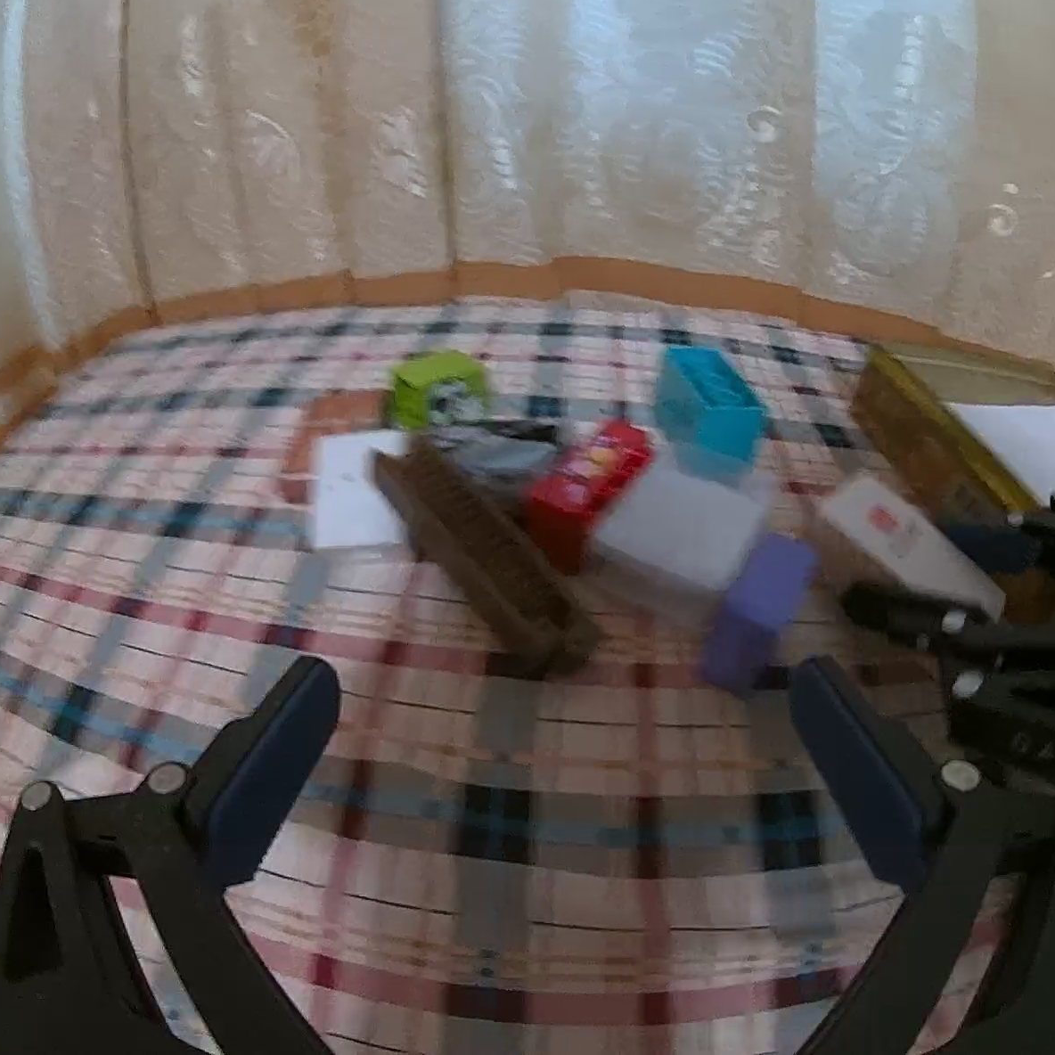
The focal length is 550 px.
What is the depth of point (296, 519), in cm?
21.5
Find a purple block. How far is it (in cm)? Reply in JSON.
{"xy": [759, 606], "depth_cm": 14.1}
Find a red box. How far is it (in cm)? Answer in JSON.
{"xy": [596, 470], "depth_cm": 19.9}
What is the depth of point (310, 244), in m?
0.37
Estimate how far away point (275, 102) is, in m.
0.29
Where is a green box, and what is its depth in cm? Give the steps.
Location: (437, 388)
Opposite edges: (392, 396), (487, 382)
Span in pixels = √((487 − 392)² + (396 − 382)²) = 96 px
True span ≈ 4.7 cm
Distance from the camera = focal length × true span / span in pixels = 550 × 4.7 / 96 = 26.9 cm
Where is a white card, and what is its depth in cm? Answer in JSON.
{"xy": [354, 513], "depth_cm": 18.4}
